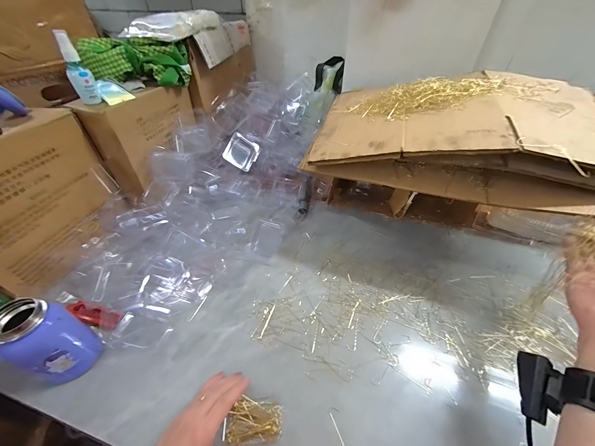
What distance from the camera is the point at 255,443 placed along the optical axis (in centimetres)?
32.8

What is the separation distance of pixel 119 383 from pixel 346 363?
1.158ft

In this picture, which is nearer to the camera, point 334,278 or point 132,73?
point 334,278

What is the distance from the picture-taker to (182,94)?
69.5 cm

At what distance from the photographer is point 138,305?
0.47 metres

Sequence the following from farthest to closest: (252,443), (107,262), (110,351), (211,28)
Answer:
1. (211,28)
2. (107,262)
3. (110,351)
4. (252,443)

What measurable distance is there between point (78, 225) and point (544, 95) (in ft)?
3.30

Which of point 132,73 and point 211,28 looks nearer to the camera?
point 132,73

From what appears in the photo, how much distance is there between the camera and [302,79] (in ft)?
2.78

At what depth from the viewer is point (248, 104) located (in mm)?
700

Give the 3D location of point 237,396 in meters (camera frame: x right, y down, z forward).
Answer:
(-0.081, 0.235, 0.341)

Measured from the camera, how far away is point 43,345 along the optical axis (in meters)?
0.34

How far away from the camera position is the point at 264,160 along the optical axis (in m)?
0.71

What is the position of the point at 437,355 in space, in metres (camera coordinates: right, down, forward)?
(0.236, 0.224, 0.424)

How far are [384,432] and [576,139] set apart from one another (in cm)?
53.0

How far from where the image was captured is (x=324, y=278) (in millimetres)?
534

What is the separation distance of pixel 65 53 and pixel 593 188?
924mm

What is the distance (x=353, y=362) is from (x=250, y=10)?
1071 mm

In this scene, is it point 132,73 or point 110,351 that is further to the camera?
point 132,73

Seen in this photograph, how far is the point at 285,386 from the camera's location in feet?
1.25

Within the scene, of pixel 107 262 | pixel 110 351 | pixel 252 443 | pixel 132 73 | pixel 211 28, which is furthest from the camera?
pixel 211 28

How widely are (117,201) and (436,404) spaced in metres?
0.75

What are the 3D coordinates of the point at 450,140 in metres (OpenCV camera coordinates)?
(0.253, -0.136, 0.415)
